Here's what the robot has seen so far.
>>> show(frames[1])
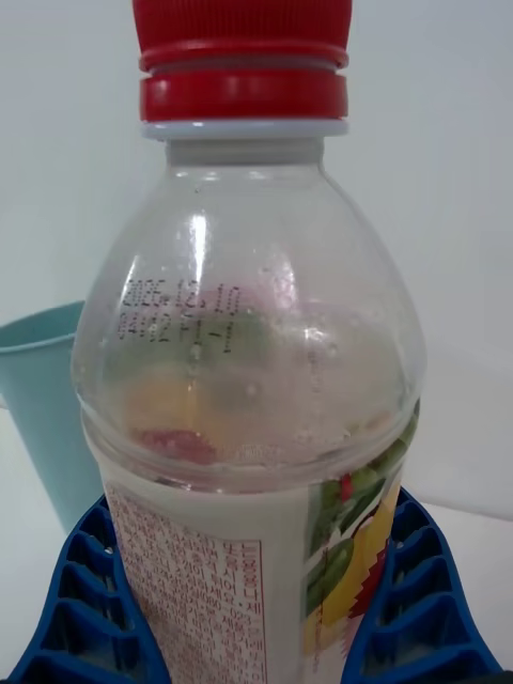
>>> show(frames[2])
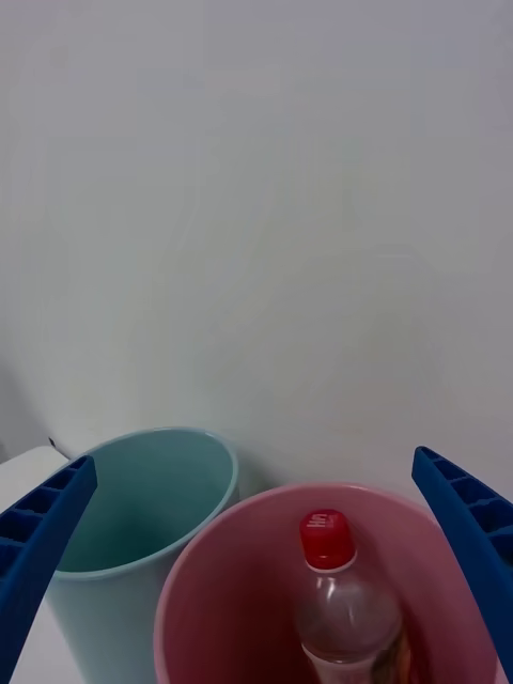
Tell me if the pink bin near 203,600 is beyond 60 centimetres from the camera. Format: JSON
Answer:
{"value": false}
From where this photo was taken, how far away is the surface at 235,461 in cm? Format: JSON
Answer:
{"value_cm": 32}
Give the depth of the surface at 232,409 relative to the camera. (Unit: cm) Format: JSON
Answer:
{"value_cm": 35}
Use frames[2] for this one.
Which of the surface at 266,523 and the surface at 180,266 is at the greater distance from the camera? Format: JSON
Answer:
{"value": "surface at 180,266"}
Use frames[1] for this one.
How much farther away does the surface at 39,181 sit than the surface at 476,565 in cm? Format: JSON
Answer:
{"value_cm": 17}
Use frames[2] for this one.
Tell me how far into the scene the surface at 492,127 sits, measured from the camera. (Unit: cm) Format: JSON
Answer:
{"value_cm": 17}
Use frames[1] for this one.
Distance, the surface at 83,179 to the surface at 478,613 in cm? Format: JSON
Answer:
{"value_cm": 52}
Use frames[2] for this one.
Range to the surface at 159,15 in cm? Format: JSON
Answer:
{"value_cm": 27}
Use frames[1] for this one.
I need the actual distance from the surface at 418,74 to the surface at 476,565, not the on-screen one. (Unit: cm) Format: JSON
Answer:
{"value_cm": 35}
